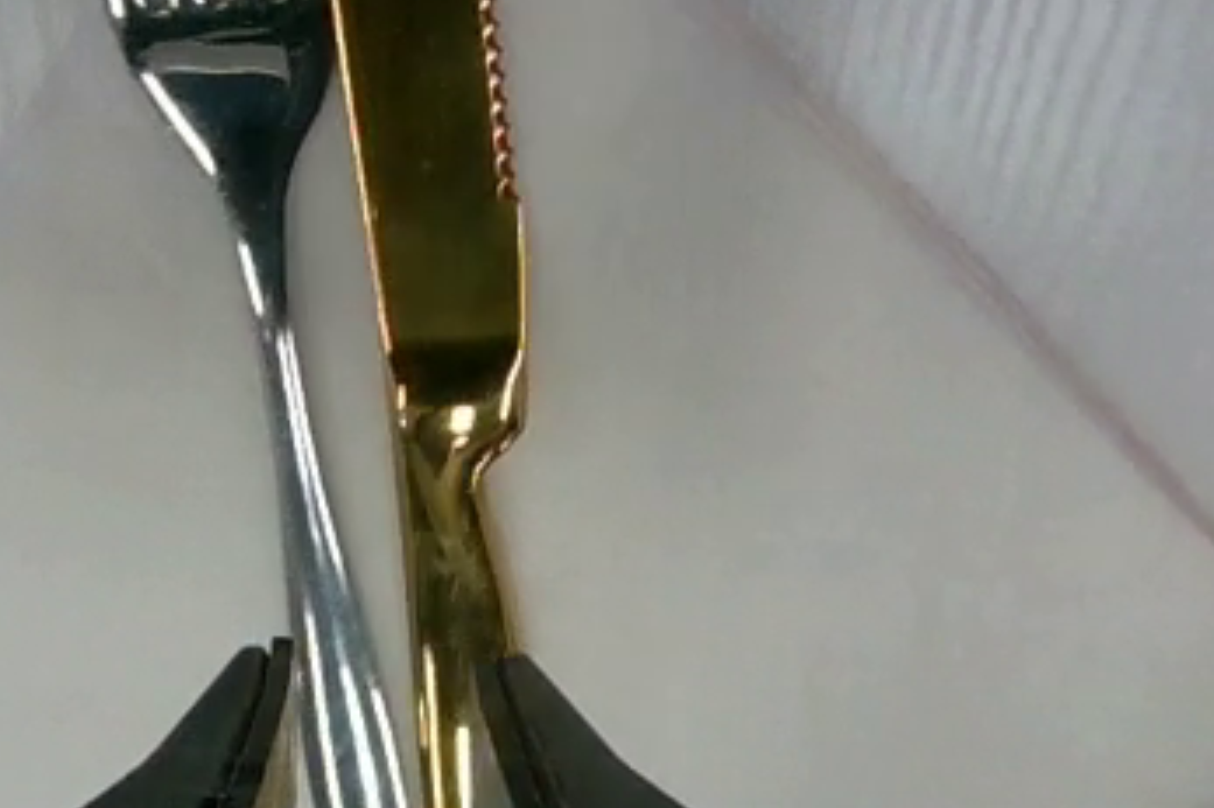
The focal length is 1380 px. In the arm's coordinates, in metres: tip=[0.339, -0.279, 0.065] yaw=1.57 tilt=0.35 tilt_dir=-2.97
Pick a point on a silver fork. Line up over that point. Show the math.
Silver fork: at (285, 379)
Spot straight below the gripper: (404, 473)
Gap right in the image ≈ -0.016 m
Gap up in the image ≈ 0.012 m
Image right, in the arm's axes = (cos(yaw), sin(yaw)) = (cos(1.57), sin(1.57)) = (0.001, 1.000)
Image up, in the arm's axes = (-sin(yaw), cos(yaw)) = (-1.000, 0.001)
Move = gap right × image right + gap up × image up = -0.016 × (0.001, 1.000) + 0.012 × (-1.000, 0.001) = (-0.012, -0.016) m
New position = tip + move = (0.339, -0.279) + (-0.012, -0.016) = (0.327, -0.295) m
Length of the move = √((-0.012)² + (-0.016)²) = 0.02000 m
Lined up before the move (within 0.02 m)? 0.02000 ≥ 0.02, so no
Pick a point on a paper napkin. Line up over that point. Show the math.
Paper napkin: at (862, 554)
Spot straight below the gripper: (404, 473)
Gap right in the image ≈ 0.066 m
Gap up in the image ≈ -0.012 m
Image right, in the arm's axes = (cos(yaw), sin(yaw)) = (cos(1.57), sin(1.57)) = (0.001, 1.000)
Image up, in the arm's axes = (-sin(yaw), cos(yaw)) = (-1.000, 0.001)
Move = gap right × image right + gap up × image up = 0.066 × (0.001, 1.000) + (-0.012) × (-1.000, 0.001) = (0.012, 0.066) m
New position = tip + move = (0.339, -0.279) + (0.012, 0.066) = (0.351, -0.213) m
Length of the move = √(0.012² + 0.066²) = 0.067 m
Lined up before the move (within 0.02 m)? 0.067 ≥ 0.02, so no
